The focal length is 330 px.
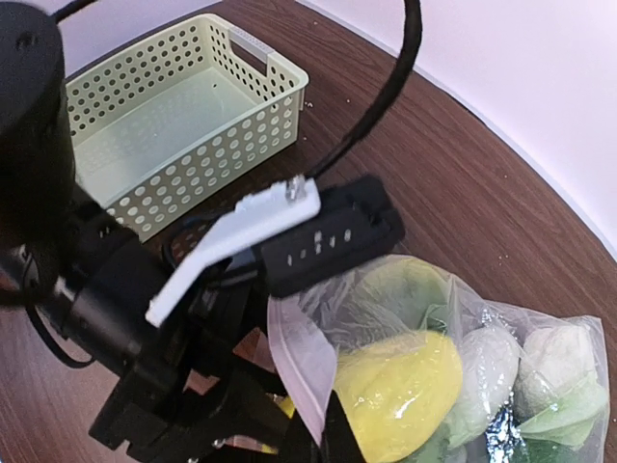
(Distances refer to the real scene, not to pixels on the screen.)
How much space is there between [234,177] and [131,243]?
0.196 meters

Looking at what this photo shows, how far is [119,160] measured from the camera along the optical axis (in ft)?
1.069

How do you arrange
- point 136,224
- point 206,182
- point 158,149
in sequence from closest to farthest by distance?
point 136,224
point 206,182
point 158,149

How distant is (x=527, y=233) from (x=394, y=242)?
29.1 centimetres

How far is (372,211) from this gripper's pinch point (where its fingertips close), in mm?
63

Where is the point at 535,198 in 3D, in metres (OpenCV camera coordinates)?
(0.266, -0.038, 0.328)

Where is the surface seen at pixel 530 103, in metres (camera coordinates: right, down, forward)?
(0.278, -0.161, 0.334)

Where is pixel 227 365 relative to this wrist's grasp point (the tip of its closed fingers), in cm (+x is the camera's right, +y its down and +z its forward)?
(-3.5, -0.3, 2.3)

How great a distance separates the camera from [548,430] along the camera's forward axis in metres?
0.159

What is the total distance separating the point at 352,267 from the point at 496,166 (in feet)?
1.078

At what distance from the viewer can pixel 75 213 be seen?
0.109 meters

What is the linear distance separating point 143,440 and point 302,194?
108mm

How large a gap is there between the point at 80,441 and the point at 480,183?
481 millimetres

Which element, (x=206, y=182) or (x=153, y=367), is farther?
(x=206, y=182)

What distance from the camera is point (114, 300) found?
0.342 feet

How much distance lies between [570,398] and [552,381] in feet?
0.065

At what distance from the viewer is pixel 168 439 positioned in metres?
0.091

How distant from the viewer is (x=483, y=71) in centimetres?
36.4

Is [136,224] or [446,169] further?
[446,169]

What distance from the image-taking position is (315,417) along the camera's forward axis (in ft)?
0.237

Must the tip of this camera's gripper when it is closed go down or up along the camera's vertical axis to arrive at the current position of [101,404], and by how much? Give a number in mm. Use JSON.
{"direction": "down", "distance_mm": 97}

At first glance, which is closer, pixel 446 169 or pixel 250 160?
pixel 250 160

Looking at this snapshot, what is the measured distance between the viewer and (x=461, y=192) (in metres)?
0.325

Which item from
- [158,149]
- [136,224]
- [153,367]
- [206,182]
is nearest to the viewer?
[153,367]

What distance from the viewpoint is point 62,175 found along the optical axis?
0.254ft

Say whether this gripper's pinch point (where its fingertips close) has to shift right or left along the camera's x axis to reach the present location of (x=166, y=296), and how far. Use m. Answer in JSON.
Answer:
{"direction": "left", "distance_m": 0.051}

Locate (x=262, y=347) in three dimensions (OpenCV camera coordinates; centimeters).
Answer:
(-3.6, 8.5, 22.4)
